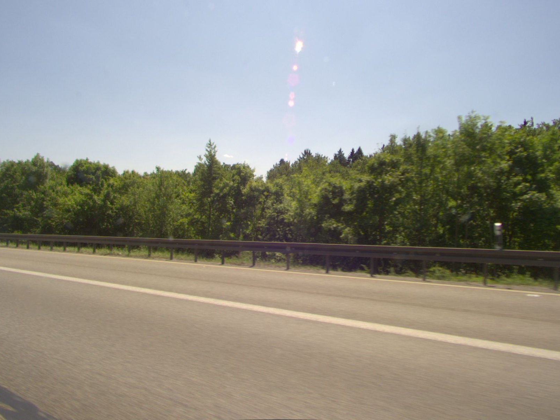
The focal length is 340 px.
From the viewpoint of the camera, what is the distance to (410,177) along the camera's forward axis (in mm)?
12895

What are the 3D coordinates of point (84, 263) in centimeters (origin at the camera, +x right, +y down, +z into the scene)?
(-667, 176, 1162)

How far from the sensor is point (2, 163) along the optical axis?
41.3m

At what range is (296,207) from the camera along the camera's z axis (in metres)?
17.6

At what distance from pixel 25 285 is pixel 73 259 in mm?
5437

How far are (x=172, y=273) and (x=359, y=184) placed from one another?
7569 mm

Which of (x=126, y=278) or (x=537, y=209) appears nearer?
(x=126, y=278)

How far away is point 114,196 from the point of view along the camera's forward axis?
28.3 m

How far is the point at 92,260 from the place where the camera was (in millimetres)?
12420

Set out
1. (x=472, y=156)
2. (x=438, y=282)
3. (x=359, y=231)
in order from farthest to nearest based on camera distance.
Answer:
(x=359, y=231)
(x=472, y=156)
(x=438, y=282)

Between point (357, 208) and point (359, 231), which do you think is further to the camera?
point (359, 231)

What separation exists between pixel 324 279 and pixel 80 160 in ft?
140

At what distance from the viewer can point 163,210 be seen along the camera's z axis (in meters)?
23.0

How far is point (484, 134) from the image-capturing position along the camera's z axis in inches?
531

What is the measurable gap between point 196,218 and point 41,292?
1779cm

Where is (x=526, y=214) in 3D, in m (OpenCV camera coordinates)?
(10.71, 0.21, 15.01)

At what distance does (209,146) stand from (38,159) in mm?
20476

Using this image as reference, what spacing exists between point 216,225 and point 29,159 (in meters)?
22.8

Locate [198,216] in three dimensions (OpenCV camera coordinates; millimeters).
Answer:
(-6606, 526, 27710)

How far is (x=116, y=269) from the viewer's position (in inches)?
406

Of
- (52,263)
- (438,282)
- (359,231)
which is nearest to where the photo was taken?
(438,282)

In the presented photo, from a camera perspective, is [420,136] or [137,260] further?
[420,136]

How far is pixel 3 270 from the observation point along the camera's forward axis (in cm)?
1007
